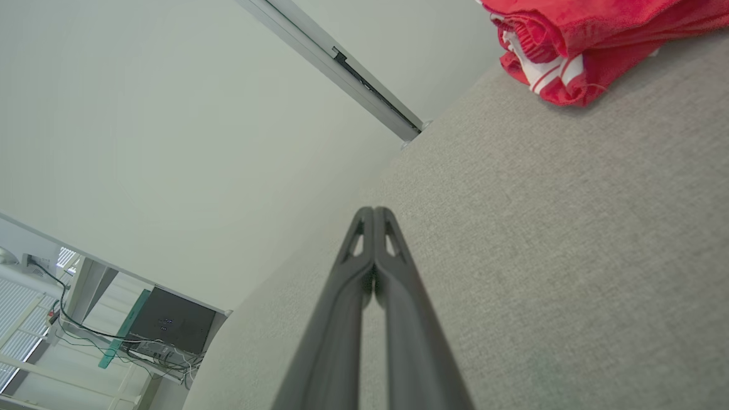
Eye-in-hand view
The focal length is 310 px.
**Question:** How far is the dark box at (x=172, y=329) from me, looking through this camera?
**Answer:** 2.037 m

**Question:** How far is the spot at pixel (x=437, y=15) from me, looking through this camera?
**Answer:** 0.572 m

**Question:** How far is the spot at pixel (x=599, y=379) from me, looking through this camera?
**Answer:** 0.130 m

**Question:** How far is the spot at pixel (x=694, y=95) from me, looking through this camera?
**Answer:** 0.156 m

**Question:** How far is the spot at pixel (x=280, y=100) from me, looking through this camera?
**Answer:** 0.687 m

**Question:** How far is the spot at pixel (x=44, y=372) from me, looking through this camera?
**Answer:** 2.194 m

